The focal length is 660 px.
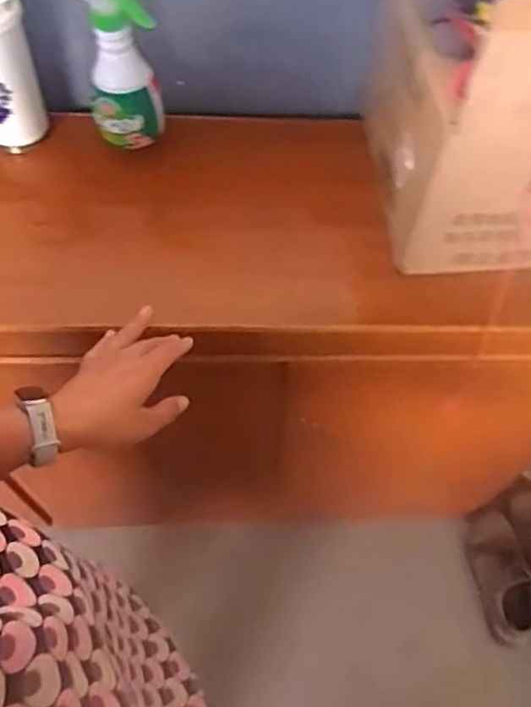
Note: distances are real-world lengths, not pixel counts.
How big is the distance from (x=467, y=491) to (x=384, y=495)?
173 millimetres

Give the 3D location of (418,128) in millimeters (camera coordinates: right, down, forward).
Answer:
(140, -206, 575)

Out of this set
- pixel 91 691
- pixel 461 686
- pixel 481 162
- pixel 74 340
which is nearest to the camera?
pixel 91 691

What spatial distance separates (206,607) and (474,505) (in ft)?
1.949

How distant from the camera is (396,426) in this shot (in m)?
0.936

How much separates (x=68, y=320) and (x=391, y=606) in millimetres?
1004

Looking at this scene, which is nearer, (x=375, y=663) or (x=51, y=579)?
(x=51, y=579)

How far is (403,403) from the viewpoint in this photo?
875mm

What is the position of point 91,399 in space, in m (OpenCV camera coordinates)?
(-0.139, 0.035, 0.553)

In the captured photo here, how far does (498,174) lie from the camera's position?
1.846 feet

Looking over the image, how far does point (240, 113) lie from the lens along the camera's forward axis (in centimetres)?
85.8

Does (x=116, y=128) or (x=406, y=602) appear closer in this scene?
(x=116, y=128)

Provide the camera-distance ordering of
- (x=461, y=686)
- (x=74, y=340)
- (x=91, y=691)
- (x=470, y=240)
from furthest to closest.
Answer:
(x=461, y=686), (x=74, y=340), (x=470, y=240), (x=91, y=691)

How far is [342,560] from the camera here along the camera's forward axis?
1441mm

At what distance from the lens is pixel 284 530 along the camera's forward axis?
4.768ft

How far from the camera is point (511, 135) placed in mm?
517

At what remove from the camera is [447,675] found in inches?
51.93

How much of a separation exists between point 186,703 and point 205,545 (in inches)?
40.77

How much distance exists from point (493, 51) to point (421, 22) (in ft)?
0.597

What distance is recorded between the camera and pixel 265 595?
142.7 centimetres

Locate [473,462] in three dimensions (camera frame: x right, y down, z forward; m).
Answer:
(0.354, 0.180, 1.102)

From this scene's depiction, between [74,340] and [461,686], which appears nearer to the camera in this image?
[74,340]

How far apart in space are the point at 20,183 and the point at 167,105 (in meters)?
0.209
